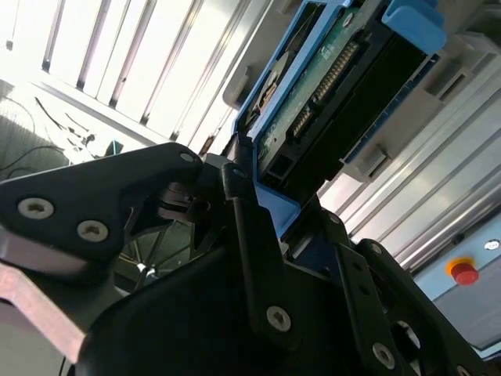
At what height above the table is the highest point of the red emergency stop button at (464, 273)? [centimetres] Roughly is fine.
It reaches 6 cm.

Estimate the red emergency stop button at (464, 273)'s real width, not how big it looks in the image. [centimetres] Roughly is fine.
Something like 3 cm.

